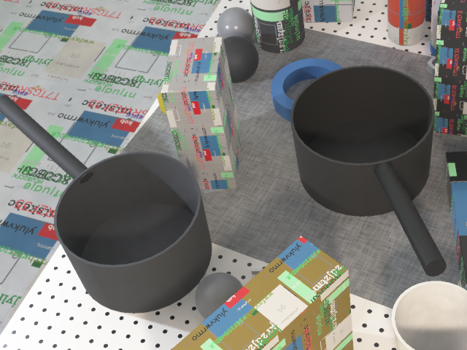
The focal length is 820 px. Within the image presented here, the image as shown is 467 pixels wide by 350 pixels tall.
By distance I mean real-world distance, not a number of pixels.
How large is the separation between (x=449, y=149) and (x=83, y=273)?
1.585 feet

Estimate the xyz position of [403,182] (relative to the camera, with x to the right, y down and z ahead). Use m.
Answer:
(0.200, 0.009, 0.965)

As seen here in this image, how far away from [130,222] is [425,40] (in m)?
0.507

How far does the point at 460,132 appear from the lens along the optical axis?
41.63 inches

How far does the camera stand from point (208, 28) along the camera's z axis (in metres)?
1.290

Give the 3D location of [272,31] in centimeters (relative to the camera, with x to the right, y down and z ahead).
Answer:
(5.6, -20.7, 118.8)

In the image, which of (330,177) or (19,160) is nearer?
(330,177)

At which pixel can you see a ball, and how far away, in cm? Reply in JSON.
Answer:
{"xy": [235, 23], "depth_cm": 120.7}

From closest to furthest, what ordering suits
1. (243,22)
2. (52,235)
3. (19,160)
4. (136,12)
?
(243,22) → (52,235) → (19,160) → (136,12)

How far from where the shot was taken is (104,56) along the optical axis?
2551 mm

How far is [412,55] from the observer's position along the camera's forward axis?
3.869 ft

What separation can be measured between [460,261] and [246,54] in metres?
0.425

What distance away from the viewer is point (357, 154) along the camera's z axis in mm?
1061

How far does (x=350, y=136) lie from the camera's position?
3.556ft

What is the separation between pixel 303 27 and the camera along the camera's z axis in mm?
1218

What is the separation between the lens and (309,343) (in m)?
0.778

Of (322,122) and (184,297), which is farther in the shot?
(322,122)

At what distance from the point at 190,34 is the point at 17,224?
2.712 ft
